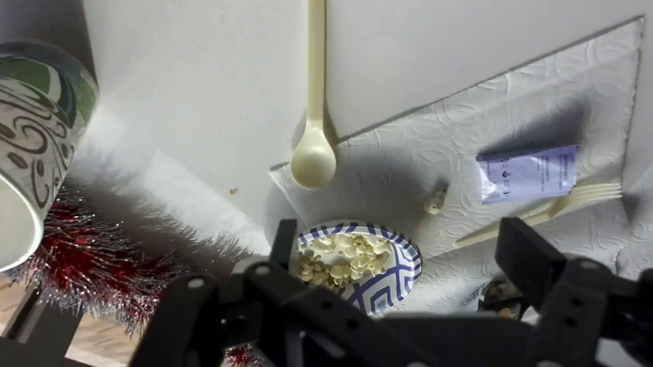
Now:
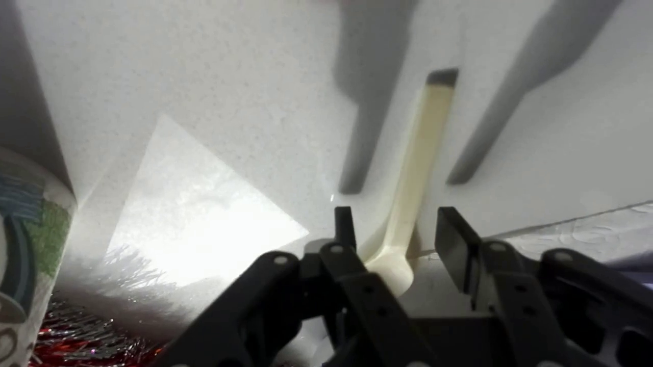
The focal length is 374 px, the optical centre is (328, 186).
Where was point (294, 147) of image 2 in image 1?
[233, 38]
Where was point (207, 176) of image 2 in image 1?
[181, 66]
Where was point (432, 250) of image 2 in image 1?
[349, 136]
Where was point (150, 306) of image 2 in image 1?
[150, 206]
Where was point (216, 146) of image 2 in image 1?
[185, 39]
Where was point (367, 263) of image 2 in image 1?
[300, 142]
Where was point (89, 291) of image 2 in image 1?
[105, 189]
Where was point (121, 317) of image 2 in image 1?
[129, 220]
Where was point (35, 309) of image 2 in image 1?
[74, 127]
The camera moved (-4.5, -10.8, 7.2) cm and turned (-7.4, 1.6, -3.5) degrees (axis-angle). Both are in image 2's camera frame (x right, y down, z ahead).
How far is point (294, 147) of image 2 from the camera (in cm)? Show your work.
Same point in image 1: (233, 38)
Lens distortion: small
Corrected for the turn = (233, 38) rotated by (7.4, -1.6, 3.5) degrees = (227, -29)
Shift in y = -29 - 147 = -176 px
Pixels from centre = -29 - 186 = -215 px
Depth = (focal length * move down - pixels from centre * move ahead) / shift = (374 * (-10.8) - (-215) * 7.2) / (-176) = (-4039.2 - (-1548)) / (-176) = -2491.2 / (-176) = 14.2 cm
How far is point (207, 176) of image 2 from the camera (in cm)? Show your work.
Same point in image 1: (181, 66)
Lens distortion: small
Corrected for the turn = (181, 66) rotated by (7.4, -1.6, 3.5) degrees = (170, -2)
Shift in y = -2 - 176 = -178 px
Pixels from centre = -2 - 186 = -188 px
Depth = (focal length * move down - pixels from centre * move ahead) / shift = (374 * (-10.8) - (-188) * 7.2) / (-178) = (-4039.2 - (-1353.6)) / (-178) = -2685.6 / (-178) = 15.1 cm
